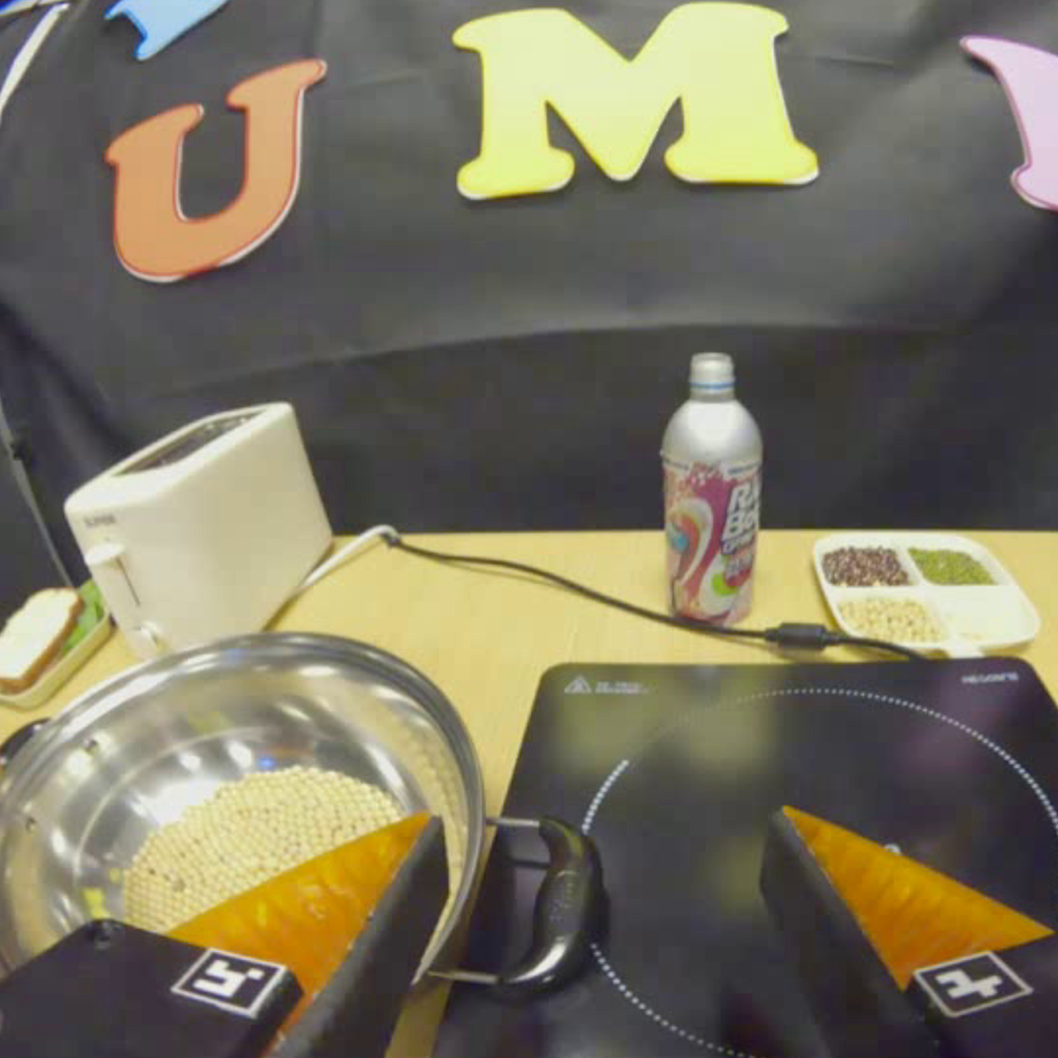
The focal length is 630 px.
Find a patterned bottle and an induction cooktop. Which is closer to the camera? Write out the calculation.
Patterned bottle: pixel (712, 490), depth ≈ 38.1 cm
Induction cooktop: pixel (833, 788), depth ≈ 24.5 cm
Depths: 24.5 < 38.1
Answer: induction cooktop
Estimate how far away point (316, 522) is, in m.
0.551
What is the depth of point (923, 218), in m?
0.460
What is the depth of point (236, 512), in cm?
42.0
